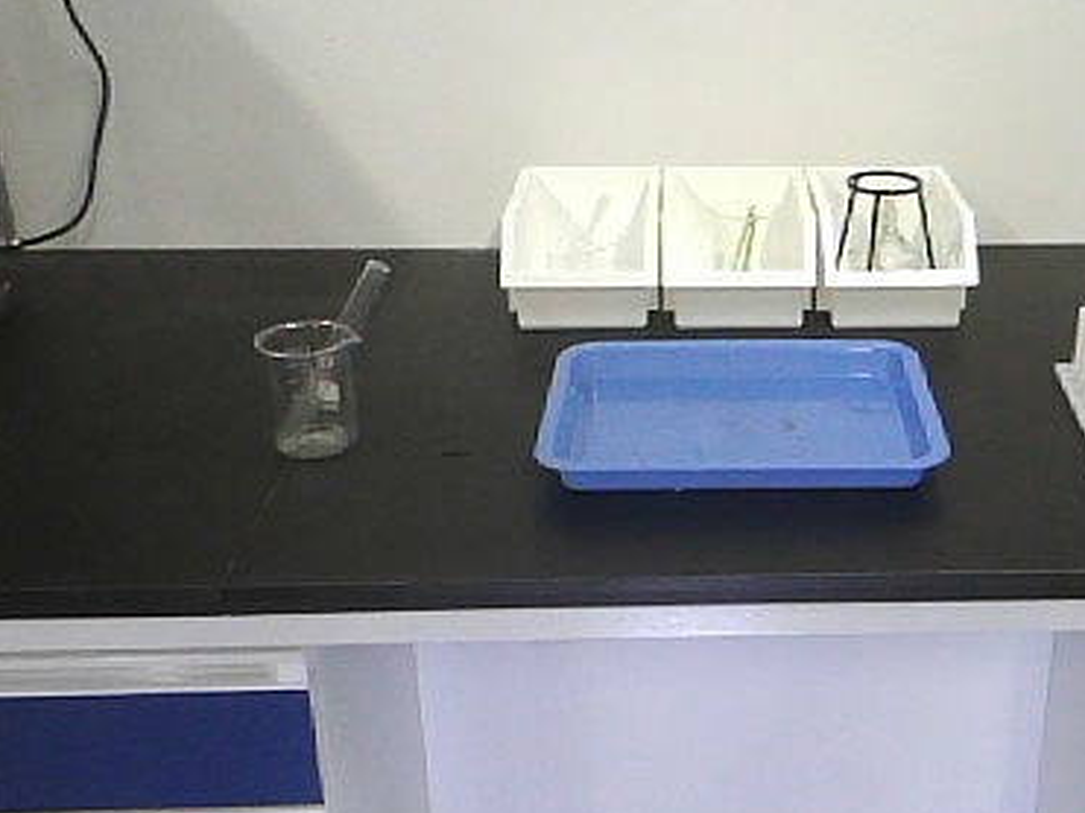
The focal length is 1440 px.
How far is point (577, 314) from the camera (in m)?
1.438
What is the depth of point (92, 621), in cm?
105.6
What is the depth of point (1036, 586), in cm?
103.5
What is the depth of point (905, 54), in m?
1.600
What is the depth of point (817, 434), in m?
1.227
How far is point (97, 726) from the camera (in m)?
1.098
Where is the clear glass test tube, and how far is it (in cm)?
(331, 390), 121.0 cm
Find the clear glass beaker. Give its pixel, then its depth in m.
(317, 410), 1.216 m
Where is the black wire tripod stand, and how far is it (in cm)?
(875, 185), 158.8 cm
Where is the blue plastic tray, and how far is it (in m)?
(615, 413), 1.283 m
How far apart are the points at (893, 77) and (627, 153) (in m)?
0.311
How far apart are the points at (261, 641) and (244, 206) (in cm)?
76.9
